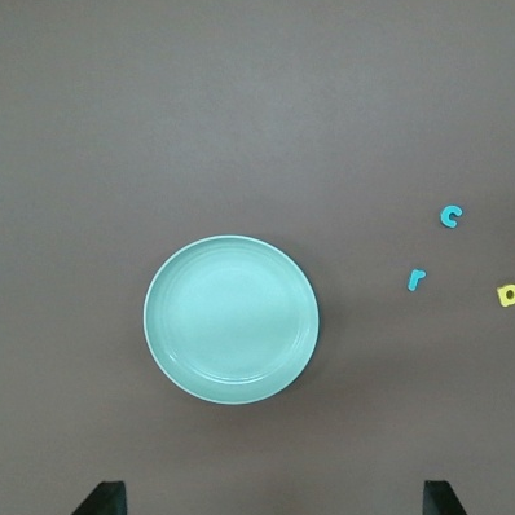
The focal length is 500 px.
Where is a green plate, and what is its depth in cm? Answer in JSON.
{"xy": [230, 309], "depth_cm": 58.6}
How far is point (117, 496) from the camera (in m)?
0.145
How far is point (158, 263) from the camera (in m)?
0.578
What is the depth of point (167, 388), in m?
0.609
